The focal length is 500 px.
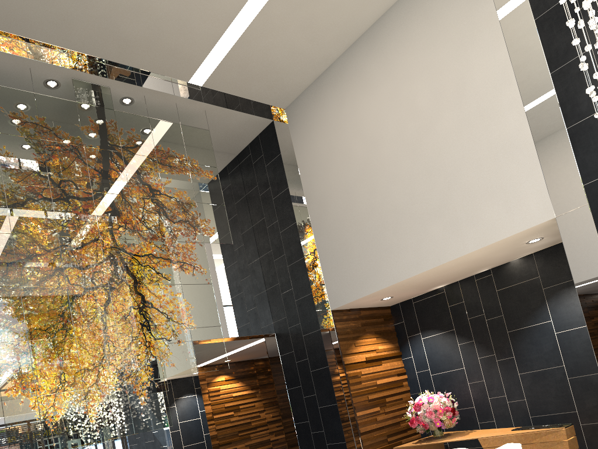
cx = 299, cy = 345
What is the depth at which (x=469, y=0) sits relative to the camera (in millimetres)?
5243

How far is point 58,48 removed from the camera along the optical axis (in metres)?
5.52

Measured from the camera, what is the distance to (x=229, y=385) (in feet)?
35.7

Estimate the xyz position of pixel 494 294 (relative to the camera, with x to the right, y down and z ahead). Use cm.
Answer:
(259, -68, 669)

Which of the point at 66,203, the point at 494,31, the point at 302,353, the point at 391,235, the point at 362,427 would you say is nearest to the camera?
the point at 494,31

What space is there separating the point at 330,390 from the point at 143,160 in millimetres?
3981

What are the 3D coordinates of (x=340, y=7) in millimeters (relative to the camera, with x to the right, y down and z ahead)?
(483, -3902, 5824)

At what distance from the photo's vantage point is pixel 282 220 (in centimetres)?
784

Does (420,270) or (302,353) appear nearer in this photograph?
(420,270)

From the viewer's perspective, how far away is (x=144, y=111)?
6904mm

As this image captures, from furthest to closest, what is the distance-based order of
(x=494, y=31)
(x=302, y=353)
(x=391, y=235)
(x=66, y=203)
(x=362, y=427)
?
(x=302, y=353), (x=362, y=427), (x=391, y=235), (x=66, y=203), (x=494, y=31)

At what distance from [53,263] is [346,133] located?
401cm

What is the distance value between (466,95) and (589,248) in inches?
83.5

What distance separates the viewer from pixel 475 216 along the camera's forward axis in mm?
5409

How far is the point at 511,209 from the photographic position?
16.8 ft

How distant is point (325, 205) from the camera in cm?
710

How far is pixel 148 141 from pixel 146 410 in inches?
136

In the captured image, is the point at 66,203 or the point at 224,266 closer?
the point at 66,203

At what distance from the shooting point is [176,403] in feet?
22.6

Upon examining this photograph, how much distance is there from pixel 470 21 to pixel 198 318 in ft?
14.6

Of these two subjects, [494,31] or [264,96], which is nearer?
[494,31]

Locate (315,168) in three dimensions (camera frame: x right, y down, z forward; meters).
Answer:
(0.23, -2.52, 7.19)

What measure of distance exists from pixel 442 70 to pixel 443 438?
4.43 m
